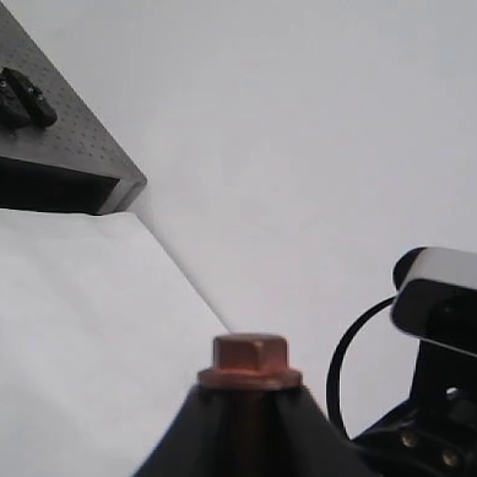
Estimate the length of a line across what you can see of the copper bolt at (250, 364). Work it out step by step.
Physical size ~ 1.1 cm
Edge pixels: (250, 334), (250, 390)
Size in pixels = 390 - 334 = 56 px
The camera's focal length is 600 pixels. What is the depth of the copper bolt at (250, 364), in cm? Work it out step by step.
Distance = focal length * physical size / size in pixels = 600 * 1.1 / 56 = 11.8 cm
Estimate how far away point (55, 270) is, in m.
0.729
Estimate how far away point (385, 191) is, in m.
0.809
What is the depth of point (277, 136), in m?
0.876
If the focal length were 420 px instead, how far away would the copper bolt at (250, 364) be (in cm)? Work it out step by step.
Distance = focal length * physical size / size in pixels = 420 * 1.1 / 56 = 8.3 cm
